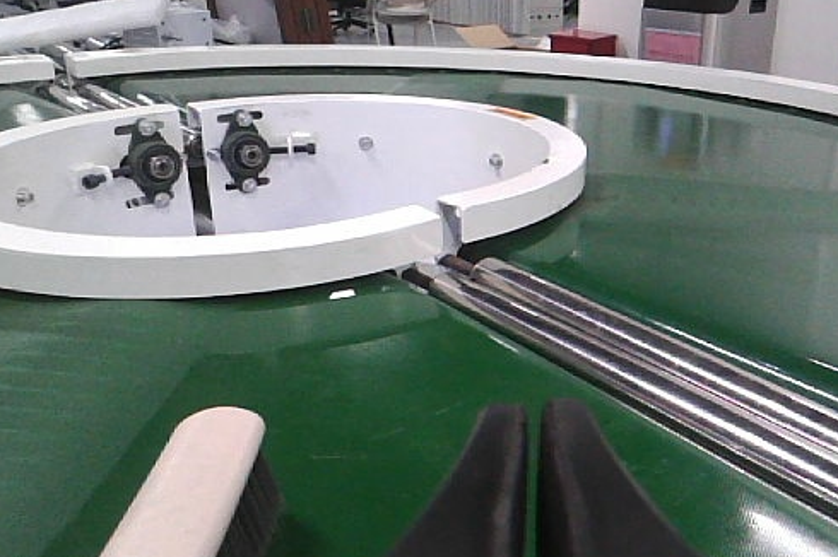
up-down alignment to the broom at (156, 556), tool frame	down by 12 cm
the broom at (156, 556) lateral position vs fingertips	left by 12 cm
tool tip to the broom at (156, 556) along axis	12 cm
